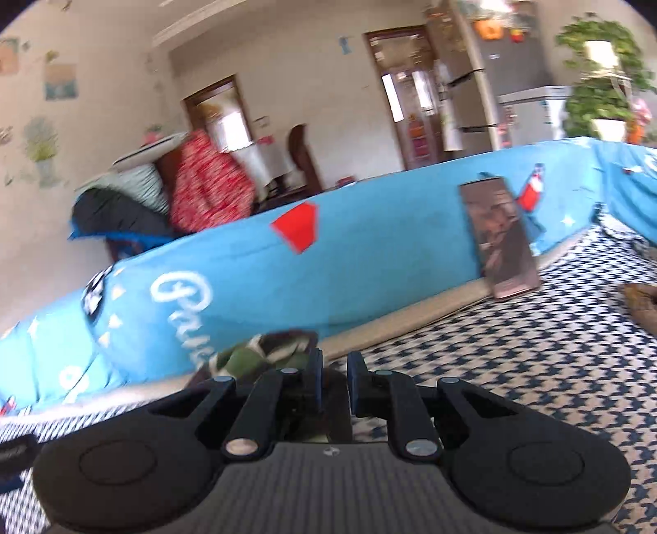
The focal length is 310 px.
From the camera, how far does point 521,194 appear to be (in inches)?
14.85

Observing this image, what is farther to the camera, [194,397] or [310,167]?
[310,167]

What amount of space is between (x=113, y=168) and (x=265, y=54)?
3087 mm

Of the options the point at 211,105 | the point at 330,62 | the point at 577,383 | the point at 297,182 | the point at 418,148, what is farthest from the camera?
the point at 418,148

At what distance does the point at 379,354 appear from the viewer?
0.339m

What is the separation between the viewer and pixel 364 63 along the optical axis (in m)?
3.126

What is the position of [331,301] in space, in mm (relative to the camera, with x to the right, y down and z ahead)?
(1, 20, 383)

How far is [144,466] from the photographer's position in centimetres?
4.3

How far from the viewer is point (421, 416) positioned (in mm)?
67

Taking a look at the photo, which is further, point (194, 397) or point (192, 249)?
point (192, 249)

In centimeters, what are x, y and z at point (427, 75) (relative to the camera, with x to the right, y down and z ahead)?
(135.4, -292.6, 337.9)

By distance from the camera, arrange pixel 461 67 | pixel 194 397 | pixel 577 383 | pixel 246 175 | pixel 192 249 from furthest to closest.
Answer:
pixel 461 67
pixel 246 175
pixel 192 249
pixel 577 383
pixel 194 397

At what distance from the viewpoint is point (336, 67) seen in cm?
316.6

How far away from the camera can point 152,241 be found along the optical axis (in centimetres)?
128.5

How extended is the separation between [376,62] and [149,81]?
8.895 feet

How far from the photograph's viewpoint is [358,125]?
11.479 ft

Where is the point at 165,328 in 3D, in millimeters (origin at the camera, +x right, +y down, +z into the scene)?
(-227, 60, 376)

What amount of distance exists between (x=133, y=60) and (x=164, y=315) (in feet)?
9.502

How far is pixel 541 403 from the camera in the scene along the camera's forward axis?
0.206 meters

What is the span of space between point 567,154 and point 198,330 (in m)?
0.651

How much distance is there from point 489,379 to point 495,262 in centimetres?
16.8

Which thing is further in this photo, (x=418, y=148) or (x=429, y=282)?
(x=418, y=148)

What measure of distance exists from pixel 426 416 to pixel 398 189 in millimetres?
356
